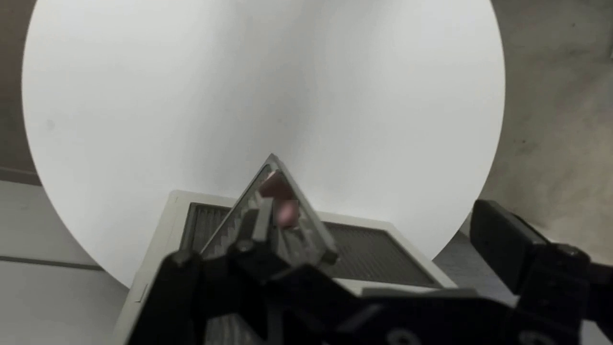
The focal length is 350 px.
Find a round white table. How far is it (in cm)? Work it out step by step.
Pixel: (263, 96)
Edge pixels: (29, 143), (497, 143)
Span in pixels = 497 − 29 = 468 px
True span ≈ 91.4 cm
Depth = focal length × true span / span in pixels = 350 × 91.4 / 468 = 68.4 cm
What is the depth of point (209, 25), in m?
0.60
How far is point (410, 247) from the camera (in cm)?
66.5
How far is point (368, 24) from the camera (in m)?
0.64
